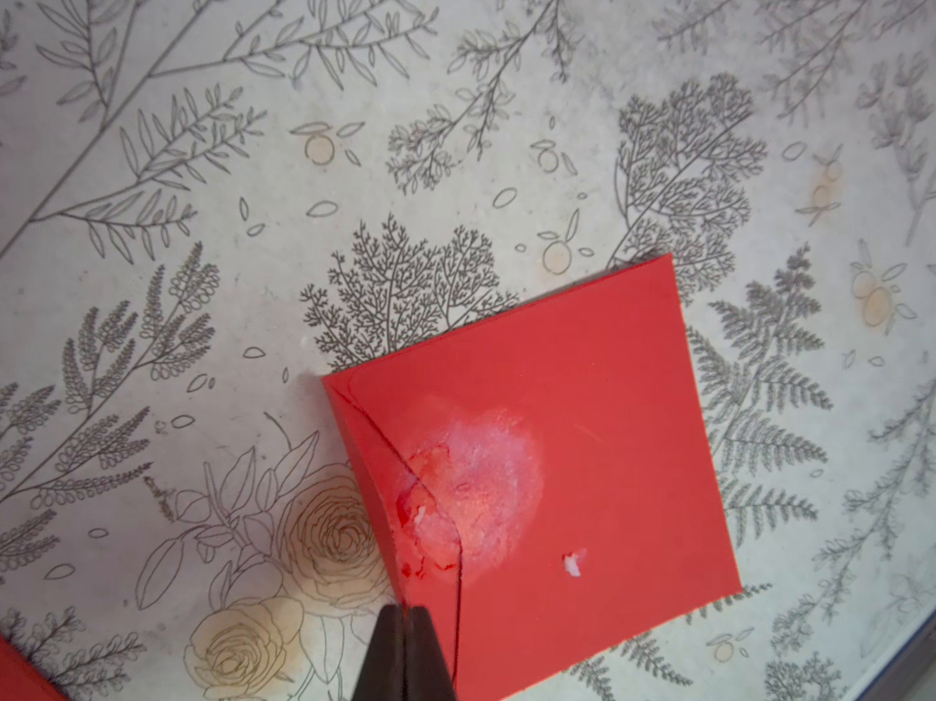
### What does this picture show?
It shows a dark gripper tip at the edge of a worn, square-shaped red paper item on a surface with a botanical print.

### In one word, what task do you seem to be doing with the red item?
Folding

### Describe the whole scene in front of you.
A red, square-shaped piece of folded paper or card lies on a pale surface printed with line drawings of leaves, ferns and flowers. The red item has a pale, shiny patch, some torn spots and a crease along its left side. The dark tip of your gripper reaches in from the bottom edge, and another bit of red shows in the lower left corner.

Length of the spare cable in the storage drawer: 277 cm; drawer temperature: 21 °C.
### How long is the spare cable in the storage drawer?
277 cm

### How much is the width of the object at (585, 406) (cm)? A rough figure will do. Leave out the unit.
11

